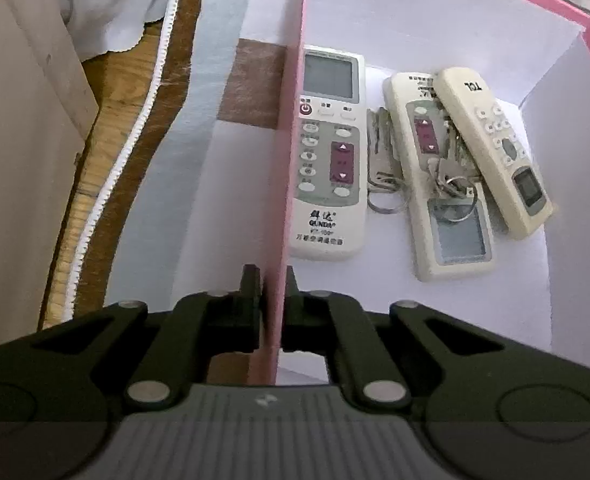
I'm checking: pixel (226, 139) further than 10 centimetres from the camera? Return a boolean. true
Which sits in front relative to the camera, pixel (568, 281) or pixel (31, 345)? pixel (31, 345)
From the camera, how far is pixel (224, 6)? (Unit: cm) 24.2 centimetres
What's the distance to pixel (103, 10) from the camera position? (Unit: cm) 20.9 centimetres
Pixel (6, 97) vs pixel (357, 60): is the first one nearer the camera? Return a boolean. true
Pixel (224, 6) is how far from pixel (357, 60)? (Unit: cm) 9.9 centimetres
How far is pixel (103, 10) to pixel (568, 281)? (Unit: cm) 35.1 centimetres
